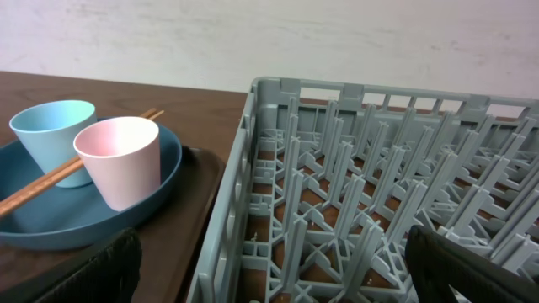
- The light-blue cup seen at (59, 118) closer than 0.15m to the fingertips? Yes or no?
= No.
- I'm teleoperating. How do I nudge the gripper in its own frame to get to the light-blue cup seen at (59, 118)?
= 0.243m left / 0.025m down / 0.228m forward.
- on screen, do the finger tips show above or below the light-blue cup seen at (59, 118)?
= Below.
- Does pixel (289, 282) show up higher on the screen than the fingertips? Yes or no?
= No.
